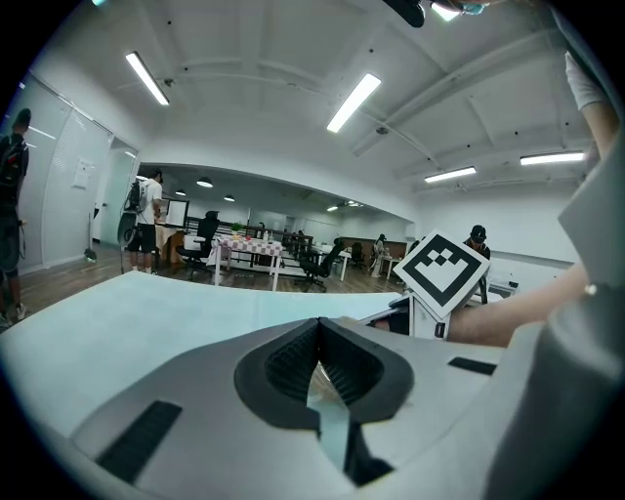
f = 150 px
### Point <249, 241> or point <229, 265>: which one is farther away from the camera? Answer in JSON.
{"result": "point <229, 265>"}

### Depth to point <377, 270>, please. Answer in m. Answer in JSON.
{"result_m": 4.58}

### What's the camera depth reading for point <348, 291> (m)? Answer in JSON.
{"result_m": 2.81}

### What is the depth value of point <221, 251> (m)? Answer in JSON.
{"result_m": 1.93}

